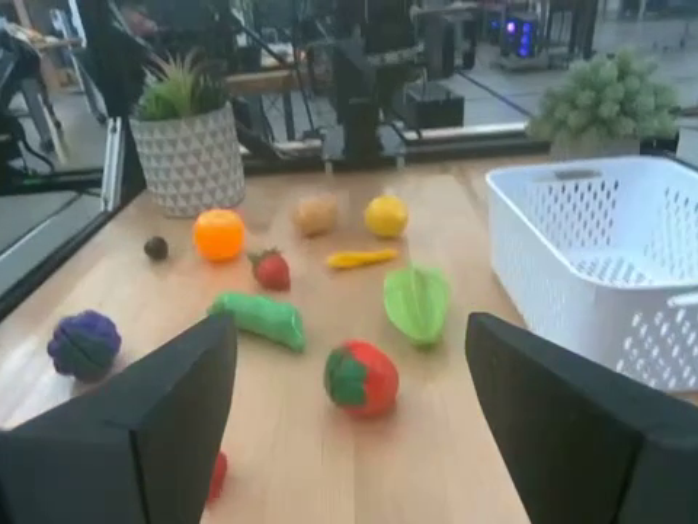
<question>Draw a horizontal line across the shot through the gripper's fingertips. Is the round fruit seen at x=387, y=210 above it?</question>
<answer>Yes</answer>
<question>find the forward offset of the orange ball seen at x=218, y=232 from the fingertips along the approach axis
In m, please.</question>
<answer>0.362 m</answer>
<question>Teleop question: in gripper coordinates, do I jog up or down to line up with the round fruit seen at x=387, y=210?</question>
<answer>Down</answer>
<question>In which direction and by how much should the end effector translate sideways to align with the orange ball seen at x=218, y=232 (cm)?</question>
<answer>Left 10.5 cm</answer>
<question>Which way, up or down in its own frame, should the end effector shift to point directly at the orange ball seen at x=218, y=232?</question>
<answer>Down</answer>
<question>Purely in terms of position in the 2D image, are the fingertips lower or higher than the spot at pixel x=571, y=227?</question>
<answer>Lower</answer>
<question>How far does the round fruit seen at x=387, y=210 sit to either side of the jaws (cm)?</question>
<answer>Right 6.6 cm</answer>
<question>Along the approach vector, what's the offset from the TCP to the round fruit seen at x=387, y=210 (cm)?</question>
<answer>37.9 cm</answer>
